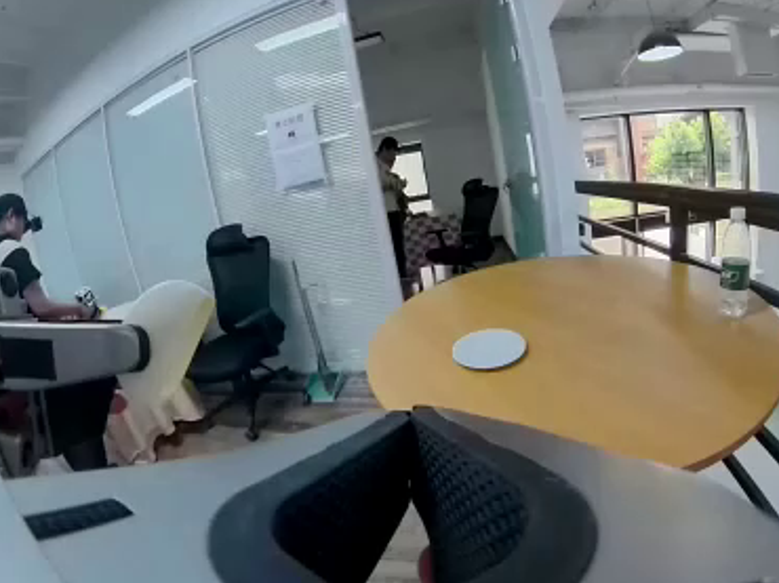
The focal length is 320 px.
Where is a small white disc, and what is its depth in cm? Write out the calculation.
Pixel: (489, 348)
Opposite edges: (453, 350), (527, 350)
Apparent size = 527 - 453 = 74 px
Real size ~ 15.2 cm
Depth = focal length * real size / apparent size = 320 * 15.2 / 74 = 65.7 cm
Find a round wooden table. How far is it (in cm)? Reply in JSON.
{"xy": [670, 348], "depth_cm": 49.0}
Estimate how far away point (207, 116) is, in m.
1.776
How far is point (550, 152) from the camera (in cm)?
154.7
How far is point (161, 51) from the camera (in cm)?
171.6
